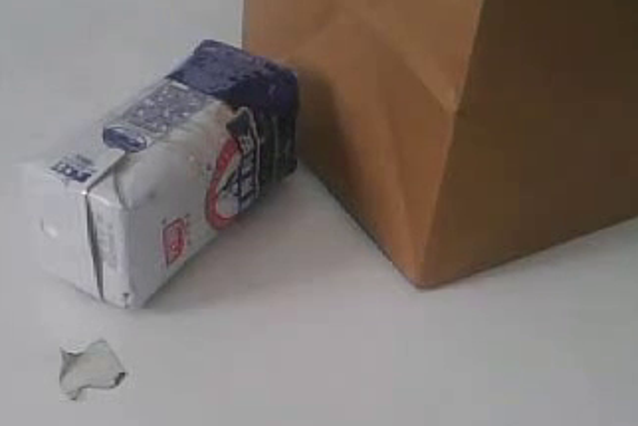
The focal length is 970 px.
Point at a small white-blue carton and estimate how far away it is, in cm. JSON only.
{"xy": [159, 199], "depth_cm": 30.6}
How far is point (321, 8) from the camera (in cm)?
34.4
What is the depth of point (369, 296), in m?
0.345
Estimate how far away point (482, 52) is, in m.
0.276
